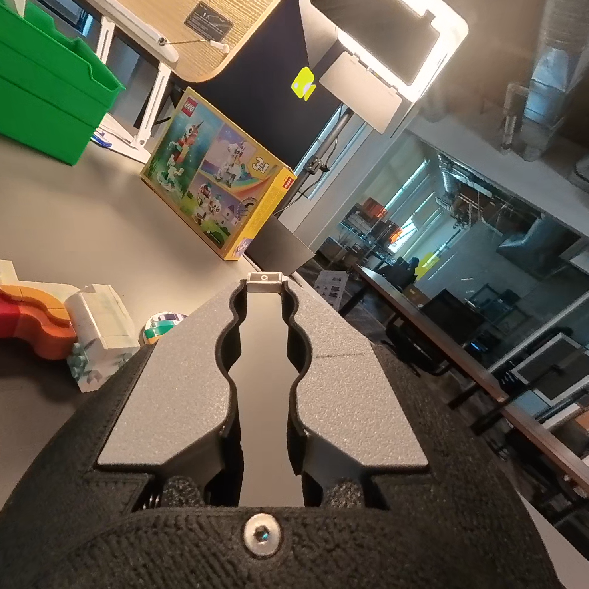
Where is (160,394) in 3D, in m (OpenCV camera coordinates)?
(-0.034, 0.025, 0.075)

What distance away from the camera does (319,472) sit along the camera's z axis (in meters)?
0.07

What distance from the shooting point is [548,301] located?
5.34 meters

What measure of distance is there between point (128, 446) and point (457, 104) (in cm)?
576.7

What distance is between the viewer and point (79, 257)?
0.23 meters

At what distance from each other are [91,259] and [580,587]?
0.59m

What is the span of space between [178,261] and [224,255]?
99 mm

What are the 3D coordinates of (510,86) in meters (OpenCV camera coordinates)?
(2.186, -2.128, 3.718)

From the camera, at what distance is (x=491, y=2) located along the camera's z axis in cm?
317.3

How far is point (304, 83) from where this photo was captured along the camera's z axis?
194.9 centimetres

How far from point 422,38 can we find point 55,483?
58.9 centimetres

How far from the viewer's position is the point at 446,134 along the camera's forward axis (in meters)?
4.80

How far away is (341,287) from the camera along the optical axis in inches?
97.98

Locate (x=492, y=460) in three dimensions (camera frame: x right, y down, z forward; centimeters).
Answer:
(3.9, 3.4, 6.7)

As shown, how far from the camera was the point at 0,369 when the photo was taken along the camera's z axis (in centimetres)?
13.0

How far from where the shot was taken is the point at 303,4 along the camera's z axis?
1.637 ft

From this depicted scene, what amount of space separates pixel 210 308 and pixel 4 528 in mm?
74

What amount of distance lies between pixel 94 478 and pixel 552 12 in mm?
3574
